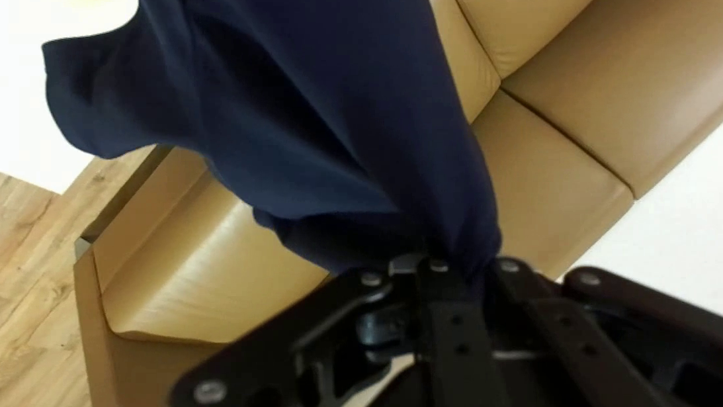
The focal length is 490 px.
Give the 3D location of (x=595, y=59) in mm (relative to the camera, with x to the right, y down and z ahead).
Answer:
(620, -383, 1283)

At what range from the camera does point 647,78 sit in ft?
4.071

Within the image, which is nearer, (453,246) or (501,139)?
(453,246)

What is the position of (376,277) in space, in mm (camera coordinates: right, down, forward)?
(4, 19, 122)

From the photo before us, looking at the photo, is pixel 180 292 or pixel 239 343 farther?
pixel 180 292

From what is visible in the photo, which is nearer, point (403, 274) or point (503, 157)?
point (403, 274)

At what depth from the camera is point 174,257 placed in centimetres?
119.9

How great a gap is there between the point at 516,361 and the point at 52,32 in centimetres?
88.8

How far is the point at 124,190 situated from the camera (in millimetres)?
1482

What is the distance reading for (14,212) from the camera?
1387mm

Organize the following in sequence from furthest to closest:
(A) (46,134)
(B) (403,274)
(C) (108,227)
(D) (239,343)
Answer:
(C) (108,227), (A) (46,134), (B) (403,274), (D) (239,343)

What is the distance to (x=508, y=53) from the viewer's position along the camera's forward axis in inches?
51.60

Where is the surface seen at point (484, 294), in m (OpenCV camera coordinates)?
(0.035, 0.025, 0.137)

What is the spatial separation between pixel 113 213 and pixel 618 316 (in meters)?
1.604

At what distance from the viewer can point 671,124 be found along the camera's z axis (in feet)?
4.108

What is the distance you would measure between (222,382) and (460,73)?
1262mm

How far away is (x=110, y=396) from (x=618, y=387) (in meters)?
1.289

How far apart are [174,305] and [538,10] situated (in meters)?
1.206

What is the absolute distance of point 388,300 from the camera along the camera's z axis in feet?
0.397

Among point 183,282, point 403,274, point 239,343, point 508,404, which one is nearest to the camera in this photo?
point 508,404

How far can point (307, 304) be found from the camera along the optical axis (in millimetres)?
110

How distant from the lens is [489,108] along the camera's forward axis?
141.6 cm

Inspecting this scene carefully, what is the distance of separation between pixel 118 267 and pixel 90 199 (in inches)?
12.50
